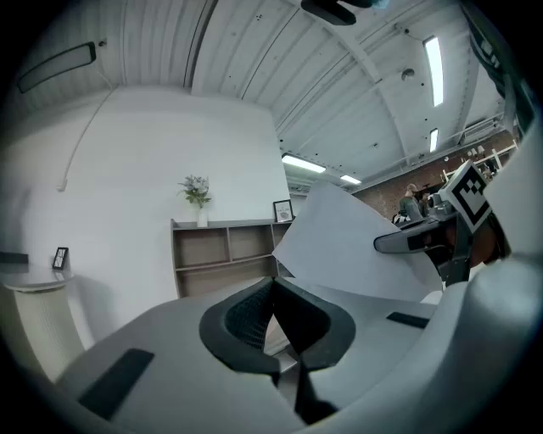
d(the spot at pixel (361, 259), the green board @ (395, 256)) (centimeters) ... No green board in view.
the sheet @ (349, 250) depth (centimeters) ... 22.3
